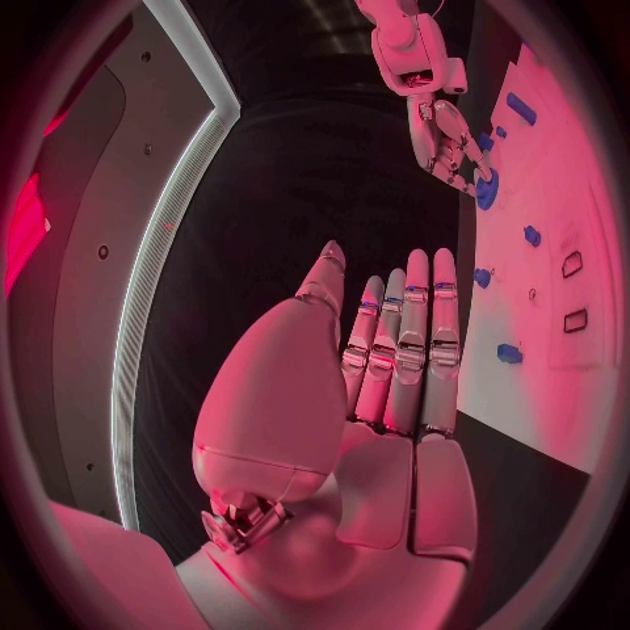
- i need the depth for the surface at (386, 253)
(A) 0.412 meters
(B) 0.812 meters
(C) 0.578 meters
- (C)
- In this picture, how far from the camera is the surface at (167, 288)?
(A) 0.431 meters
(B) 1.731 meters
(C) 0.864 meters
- (C)
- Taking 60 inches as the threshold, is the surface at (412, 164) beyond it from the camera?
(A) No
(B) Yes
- (A)
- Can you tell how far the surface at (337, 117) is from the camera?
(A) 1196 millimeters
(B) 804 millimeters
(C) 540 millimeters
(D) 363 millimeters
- (B)
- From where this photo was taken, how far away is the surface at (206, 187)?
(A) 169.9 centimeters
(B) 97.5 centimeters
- (B)
